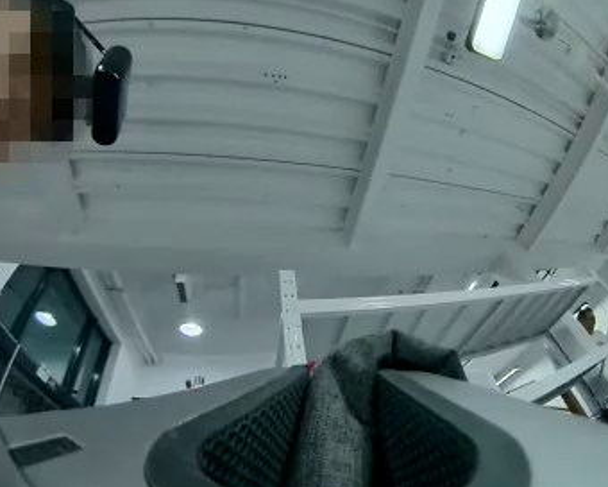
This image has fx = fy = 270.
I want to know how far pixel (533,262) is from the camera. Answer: 2.57 metres
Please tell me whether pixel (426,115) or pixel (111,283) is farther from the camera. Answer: pixel (111,283)
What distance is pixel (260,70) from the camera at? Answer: 1.31 metres
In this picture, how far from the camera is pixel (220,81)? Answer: 1.32 metres
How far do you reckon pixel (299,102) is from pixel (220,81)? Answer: 0.45 metres
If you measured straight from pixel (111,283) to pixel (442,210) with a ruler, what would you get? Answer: 6.25 metres
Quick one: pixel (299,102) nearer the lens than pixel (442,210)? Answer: yes
